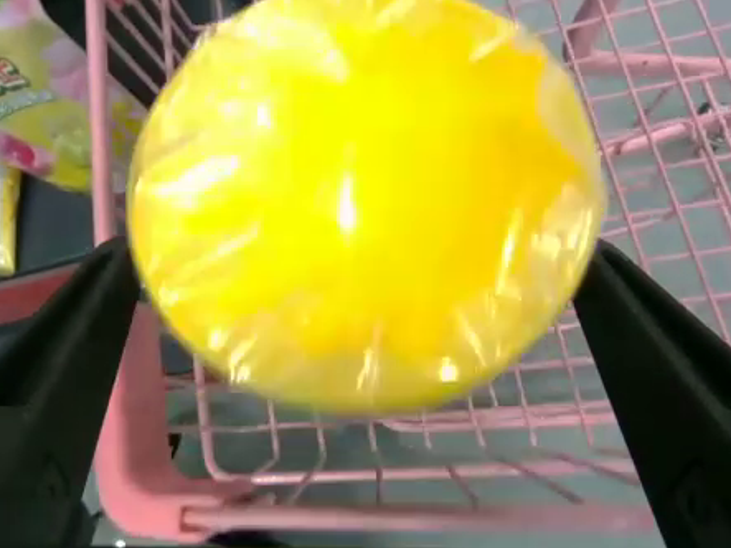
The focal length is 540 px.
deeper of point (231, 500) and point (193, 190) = Point (231, 500).
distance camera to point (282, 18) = 75 millimetres.
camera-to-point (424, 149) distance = 71 millimetres.
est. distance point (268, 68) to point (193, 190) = 20 millimetres.
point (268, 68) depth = 72 millimetres.
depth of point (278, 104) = 70 millimetres.
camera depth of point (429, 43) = 75 millimetres.
